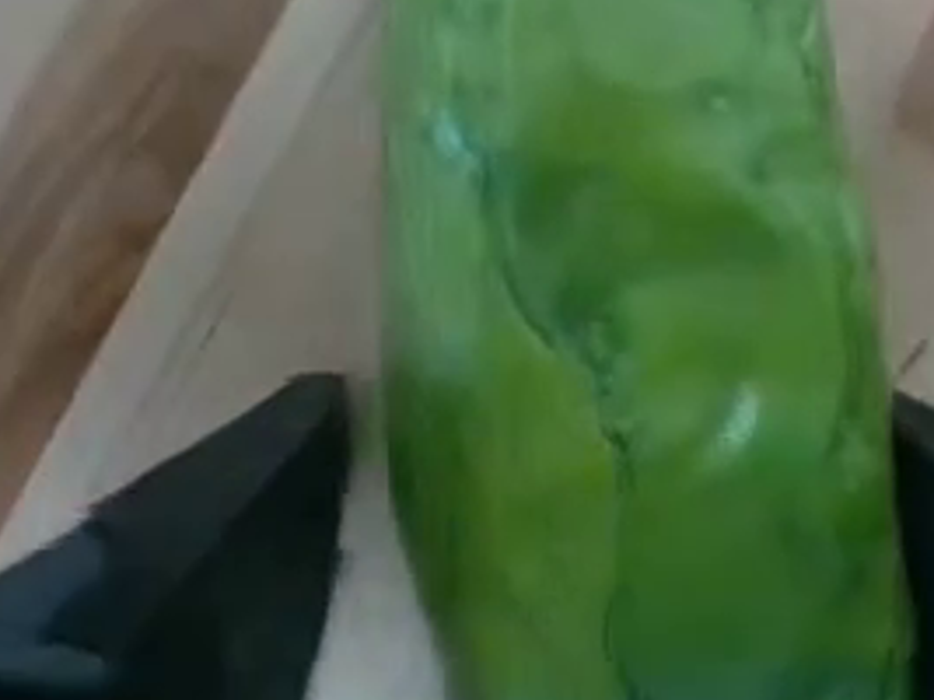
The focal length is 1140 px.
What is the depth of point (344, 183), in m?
0.104
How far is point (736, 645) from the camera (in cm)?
7.7
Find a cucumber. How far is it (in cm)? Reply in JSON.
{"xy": [634, 379], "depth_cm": 7.6}
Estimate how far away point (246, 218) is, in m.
0.103
